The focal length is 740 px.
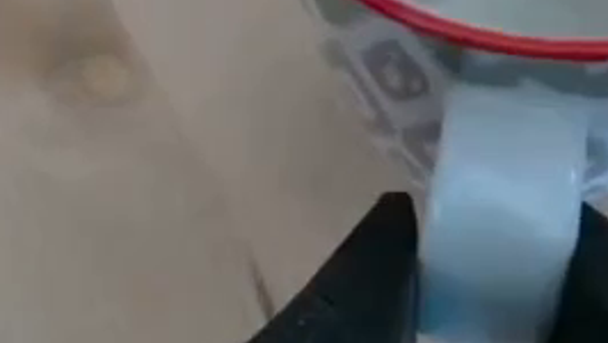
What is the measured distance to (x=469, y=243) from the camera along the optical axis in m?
0.082

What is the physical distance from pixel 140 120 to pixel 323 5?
0.117 meters

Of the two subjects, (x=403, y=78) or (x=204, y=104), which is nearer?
(x=403, y=78)

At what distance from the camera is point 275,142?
19.4 centimetres

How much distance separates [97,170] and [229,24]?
0.052 m

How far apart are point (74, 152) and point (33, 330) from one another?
0.146ft

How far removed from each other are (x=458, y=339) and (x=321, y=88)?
118mm

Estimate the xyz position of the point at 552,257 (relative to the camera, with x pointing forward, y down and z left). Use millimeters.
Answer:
(80, 9, -27)

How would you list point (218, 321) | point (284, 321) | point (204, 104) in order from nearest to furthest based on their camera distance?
point (284, 321)
point (218, 321)
point (204, 104)

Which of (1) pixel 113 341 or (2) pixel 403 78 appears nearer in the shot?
(2) pixel 403 78

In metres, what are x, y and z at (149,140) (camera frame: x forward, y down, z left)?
(0.199, -0.008, 0.039)

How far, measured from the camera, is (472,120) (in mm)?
85

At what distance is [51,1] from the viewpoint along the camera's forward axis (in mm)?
219

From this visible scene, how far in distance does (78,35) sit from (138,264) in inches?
2.73

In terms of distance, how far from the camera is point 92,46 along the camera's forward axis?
21.2cm

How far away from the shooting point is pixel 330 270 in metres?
0.080

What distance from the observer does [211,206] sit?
190 millimetres

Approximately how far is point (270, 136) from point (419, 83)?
4.15 inches

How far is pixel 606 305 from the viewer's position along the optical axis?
0.068 meters

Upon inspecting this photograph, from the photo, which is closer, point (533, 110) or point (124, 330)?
point (533, 110)

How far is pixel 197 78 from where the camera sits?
0.668ft

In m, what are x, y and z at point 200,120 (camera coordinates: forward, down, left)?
(0.199, -0.014, 0.026)

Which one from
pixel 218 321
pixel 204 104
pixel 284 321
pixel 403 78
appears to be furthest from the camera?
pixel 204 104
